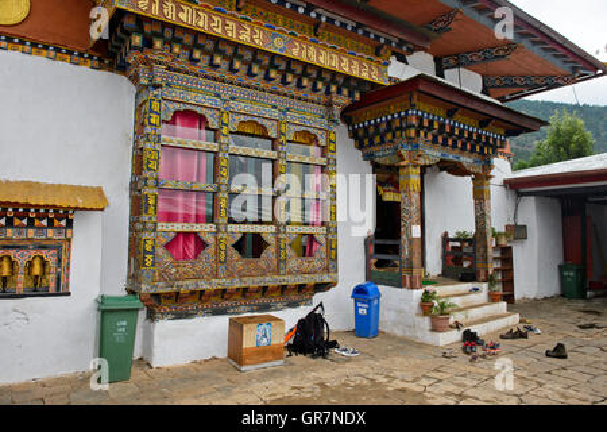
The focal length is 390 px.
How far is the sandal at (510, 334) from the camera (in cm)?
711.7
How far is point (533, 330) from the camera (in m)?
7.586
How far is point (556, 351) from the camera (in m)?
5.867
